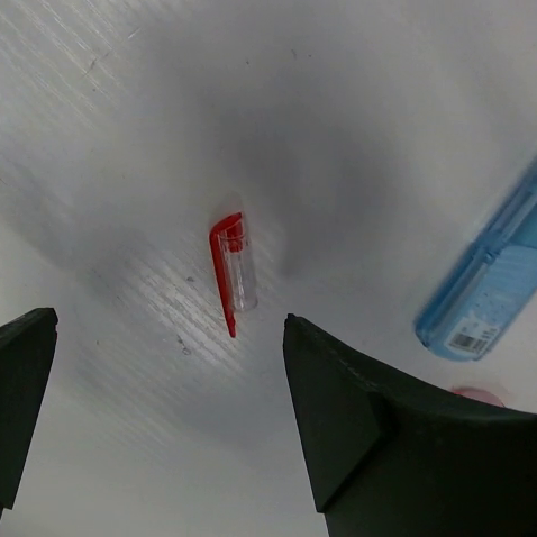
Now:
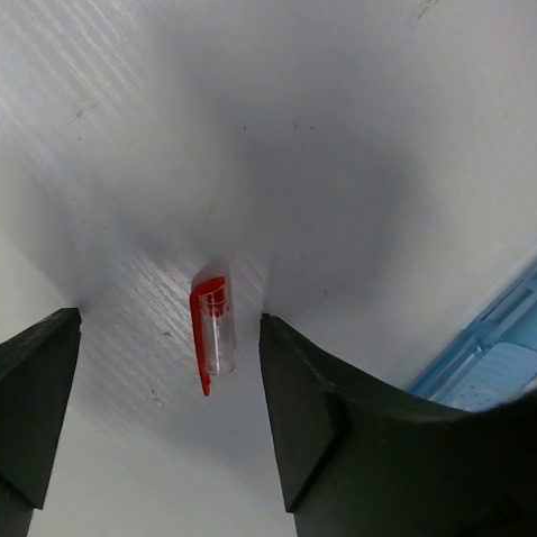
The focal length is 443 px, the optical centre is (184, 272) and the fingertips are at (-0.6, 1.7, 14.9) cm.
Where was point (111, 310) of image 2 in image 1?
[128, 264]
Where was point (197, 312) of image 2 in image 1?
[217, 251]
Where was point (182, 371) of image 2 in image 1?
[207, 316]
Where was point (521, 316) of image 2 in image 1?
[524, 218]
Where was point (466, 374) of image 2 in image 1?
[479, 283]
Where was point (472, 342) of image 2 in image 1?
[481, 251]
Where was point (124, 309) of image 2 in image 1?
[142, 260]
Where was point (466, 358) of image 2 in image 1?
[478, 268]
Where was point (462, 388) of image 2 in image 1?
[476, 297]
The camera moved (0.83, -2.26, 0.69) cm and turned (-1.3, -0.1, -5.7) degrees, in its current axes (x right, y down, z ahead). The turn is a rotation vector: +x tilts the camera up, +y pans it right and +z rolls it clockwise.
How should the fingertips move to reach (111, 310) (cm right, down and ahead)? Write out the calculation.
Same point in image 1: (128, 264)
Lens distortion: small
Without the rotation = (128, 264) rotated by (1.3, 0.1, 5.7) degrees = (130, 248)
Parallax in y = 248 - 310 = -62 px
Pixels from centre = 248 - 272 = -24 px
Depth = (focal length * move down - pixels from centre * move ahead) / parallax = (443 * (-2.26) - (-24) * 0.69) / (-62) = (-1001.18 - (-16.56)) / (-62) = -984.62 / (-62) = 15.9 cm
Right of the camera = (x - centre x) * depth / focal length = (111 - 184) * 15.9 / 443 = -2.6 cm
Down from the camera = (y - centre y) * depth / focal length = (310 - 272) * 15.9 / 443 = 1.4 cm
Offset = (right, down, depth) - fingertips = (-2.6, 1.4, 15.9) - (-0.6, 1.7, 14.9) = (-2.0, -0.3, 1.0) cm
Would the fingertips close on that exact spot? maybe
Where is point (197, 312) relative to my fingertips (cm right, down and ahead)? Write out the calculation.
Same point in image 1: (217, 251)
Lens distortion: small
Without the rotation = (217, 251) rotated by (1.3, 0.1, 5.7) degrees = (220, 244)
Parallax in y = 244 - 312 = -68 px
Pixels from centre = 244 - 272 = -28 px
Depth = (focal length * move down - pixels from centre * move ahead) / parallax = (443 * (-2.26) - (-28) * 0.69) / (-68) = (-1001.18 - (-19.32)) / (-68) = -981.86 / (-68) = 14.4 cm
Right of the camera = (x - centre x) * depth / focal length = (197 - 184) * 14.4 / 443 = 0.4 cm
Down from the camera = (y - centre y) * depth / focal length = (312 - 272) * 14.4 / 443 = 1.3 cm
Offset = (right, down, depth) - fingertips = (0.4, 1.3, 14.4) - (-0.6, 1.7, 14.9) = (1.0, -0.4, -0.5) cm
Would the fingertips close on that exact spot? yes
